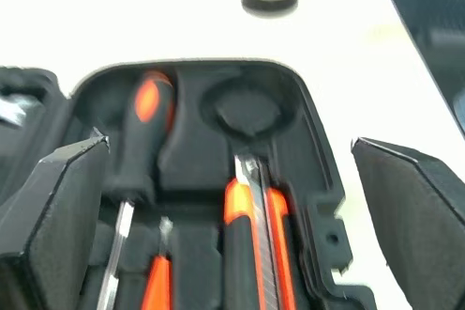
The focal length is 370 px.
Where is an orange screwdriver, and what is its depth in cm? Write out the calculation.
Position in the image: (255, 247)
Edges: (224, 254), (287, 247)
Size in pixels = √((287 - 224)² + (254 - 247)²) = 63 px
Physical size ≈ 2.6 cm
Depth = focal length · physical size / size in pixels = 370 · 2.6 / 63 = 15.3 cm
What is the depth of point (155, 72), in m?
0.228
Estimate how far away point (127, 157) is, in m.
0.186
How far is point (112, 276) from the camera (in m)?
0.147
